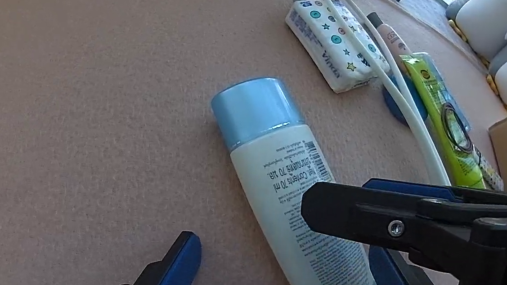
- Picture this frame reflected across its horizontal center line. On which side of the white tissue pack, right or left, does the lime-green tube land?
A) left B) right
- B
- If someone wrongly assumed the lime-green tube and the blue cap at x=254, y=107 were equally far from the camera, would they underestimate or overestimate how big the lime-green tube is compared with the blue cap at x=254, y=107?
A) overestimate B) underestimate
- B
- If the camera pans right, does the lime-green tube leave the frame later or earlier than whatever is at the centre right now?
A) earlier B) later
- B
